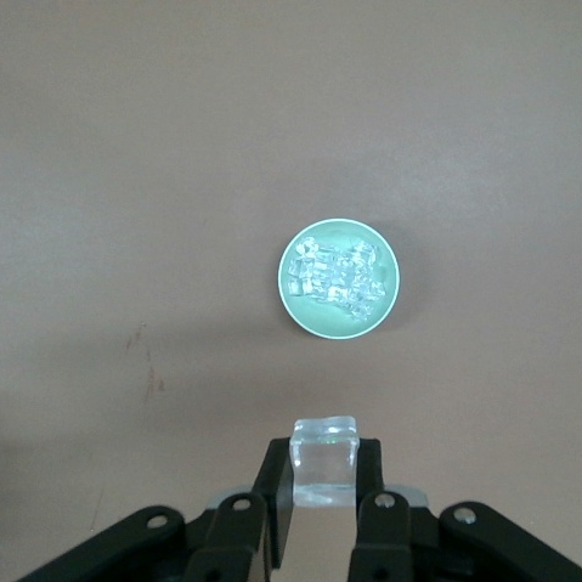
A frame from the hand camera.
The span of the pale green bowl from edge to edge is 136 mm.
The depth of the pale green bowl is 551 mm.
